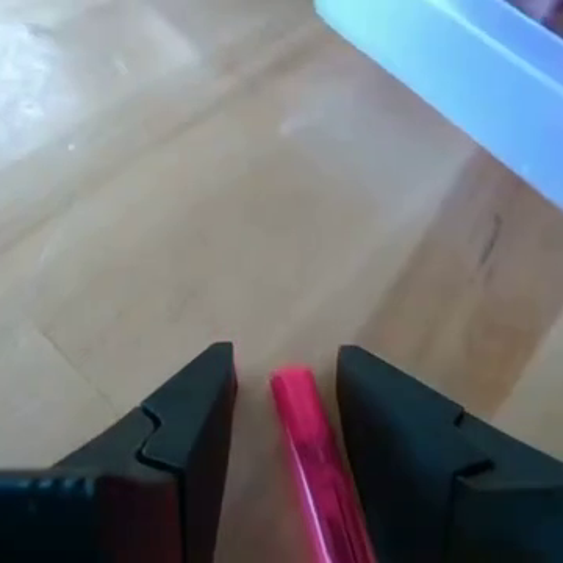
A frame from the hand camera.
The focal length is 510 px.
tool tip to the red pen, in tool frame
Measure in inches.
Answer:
0.3 inches right, 1.0 inches down and 0.6 inches back
